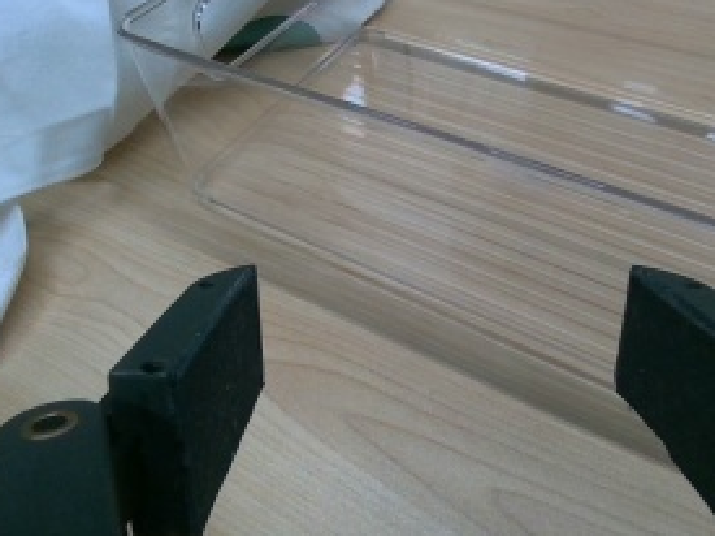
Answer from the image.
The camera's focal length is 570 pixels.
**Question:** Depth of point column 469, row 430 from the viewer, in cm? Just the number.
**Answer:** 17.4

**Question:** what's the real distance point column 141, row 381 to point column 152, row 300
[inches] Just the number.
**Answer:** 6.2

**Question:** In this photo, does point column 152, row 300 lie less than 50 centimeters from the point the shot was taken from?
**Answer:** yep

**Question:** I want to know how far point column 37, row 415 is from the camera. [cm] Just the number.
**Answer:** 6.9

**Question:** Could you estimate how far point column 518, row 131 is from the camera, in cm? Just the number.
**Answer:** 26.2

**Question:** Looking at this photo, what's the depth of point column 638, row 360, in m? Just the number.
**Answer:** 0.091

